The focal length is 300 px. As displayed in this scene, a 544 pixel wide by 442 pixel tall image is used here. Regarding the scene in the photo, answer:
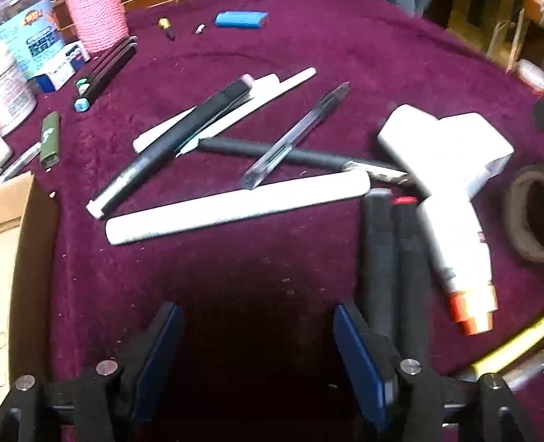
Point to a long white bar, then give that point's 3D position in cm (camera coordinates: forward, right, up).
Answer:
(236, 207), at (15.0, -1.8, 0.7)

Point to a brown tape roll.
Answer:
[542, 212]

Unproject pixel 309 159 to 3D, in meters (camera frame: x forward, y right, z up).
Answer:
(0.172, 0.022, 0.036)

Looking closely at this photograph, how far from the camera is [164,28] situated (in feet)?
1.172

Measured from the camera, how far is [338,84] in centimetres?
23.7

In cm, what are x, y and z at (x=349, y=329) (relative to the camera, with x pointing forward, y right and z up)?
(9.6, 2.7, -3.7)

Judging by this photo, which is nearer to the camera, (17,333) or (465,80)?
(17,333)

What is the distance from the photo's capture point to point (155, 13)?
42.2 centimetres

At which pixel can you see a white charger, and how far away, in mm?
[446,144], 143 mm

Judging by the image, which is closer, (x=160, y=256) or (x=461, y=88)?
(x=160, y=256)

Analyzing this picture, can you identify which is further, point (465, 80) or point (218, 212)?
point (465, 80)

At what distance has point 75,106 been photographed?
0.232 m

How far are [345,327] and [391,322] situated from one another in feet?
0.081

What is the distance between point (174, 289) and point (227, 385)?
5.2cm

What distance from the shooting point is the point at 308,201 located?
0.507ft

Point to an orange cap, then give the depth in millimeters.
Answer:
[474, 308], 108 millimeters

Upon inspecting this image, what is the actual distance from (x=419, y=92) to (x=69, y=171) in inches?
11.96

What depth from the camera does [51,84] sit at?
27.3cm

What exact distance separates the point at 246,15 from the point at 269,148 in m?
0.278

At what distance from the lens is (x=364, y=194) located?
0.516ft

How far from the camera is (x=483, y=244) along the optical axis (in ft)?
0.378
